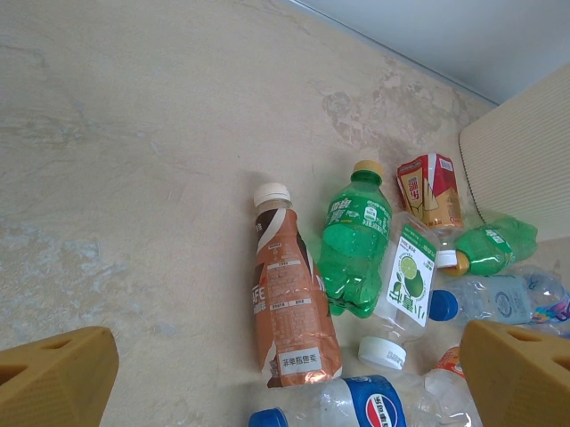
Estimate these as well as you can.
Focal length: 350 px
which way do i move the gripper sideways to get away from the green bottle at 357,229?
left

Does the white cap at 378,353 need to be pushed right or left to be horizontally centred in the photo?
left

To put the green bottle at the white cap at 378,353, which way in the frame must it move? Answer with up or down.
down

